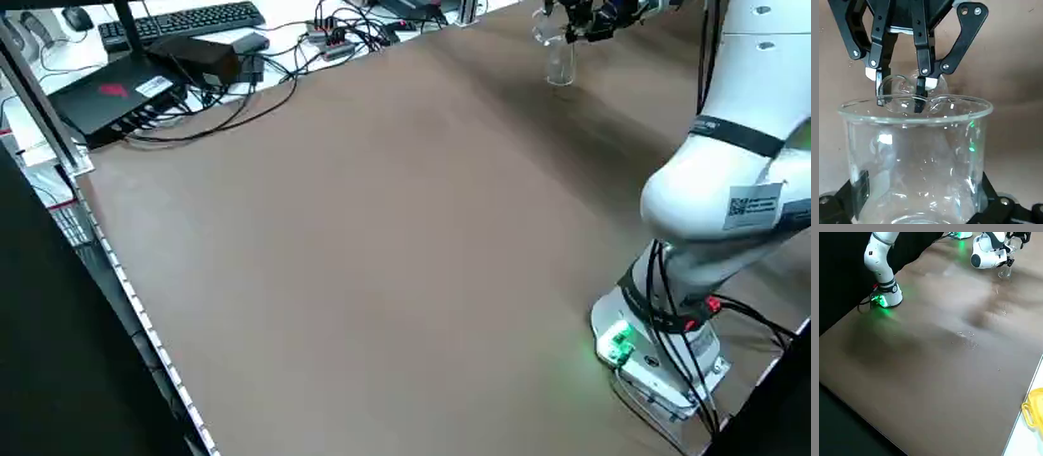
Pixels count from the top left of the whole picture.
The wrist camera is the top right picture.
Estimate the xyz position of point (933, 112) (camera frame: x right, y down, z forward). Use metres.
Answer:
(0.004, 0.000, 0.247)

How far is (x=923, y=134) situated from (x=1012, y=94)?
201mm

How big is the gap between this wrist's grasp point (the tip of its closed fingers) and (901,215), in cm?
5.6

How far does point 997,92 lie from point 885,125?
0.743ft

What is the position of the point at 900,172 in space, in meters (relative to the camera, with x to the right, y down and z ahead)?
(-0.034, 0.068, 0.203)

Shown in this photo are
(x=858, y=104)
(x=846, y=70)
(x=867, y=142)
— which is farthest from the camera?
(x=846, y=70)

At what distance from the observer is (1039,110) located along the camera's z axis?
0.332 meters

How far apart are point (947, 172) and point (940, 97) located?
0.106m

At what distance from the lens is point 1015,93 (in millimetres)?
334

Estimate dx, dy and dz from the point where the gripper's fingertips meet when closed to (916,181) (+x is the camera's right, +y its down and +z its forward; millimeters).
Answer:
(-8, 27, 50)

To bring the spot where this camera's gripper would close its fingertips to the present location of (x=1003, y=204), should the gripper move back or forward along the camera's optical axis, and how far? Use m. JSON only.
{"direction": "back", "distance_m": 0.064}

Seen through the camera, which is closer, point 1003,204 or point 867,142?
point 1003,204

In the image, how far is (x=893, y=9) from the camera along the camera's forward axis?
14.7 cm

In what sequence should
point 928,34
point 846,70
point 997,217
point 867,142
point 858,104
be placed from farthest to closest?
point 846,70
point 858,104
point 867,142
point 928,34
point 997,217

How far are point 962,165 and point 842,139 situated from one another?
0.248 m

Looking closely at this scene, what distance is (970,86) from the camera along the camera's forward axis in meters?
0.339

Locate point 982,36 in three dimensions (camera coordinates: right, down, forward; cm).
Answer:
(9.4, -13.9, 33.3)

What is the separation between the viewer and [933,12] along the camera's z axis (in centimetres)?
14.2

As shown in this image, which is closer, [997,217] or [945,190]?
[997,217]

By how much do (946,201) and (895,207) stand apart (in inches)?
2.34

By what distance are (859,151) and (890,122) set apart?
0.051 metres

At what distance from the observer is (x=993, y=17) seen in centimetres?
33.0

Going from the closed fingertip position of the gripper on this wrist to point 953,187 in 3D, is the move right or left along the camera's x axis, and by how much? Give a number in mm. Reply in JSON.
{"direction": "right", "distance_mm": 35}

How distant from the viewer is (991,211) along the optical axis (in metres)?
0.085

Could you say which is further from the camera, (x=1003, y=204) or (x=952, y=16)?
(x=952, y=16)

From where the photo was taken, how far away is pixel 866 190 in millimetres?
143

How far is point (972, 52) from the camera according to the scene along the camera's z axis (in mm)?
335
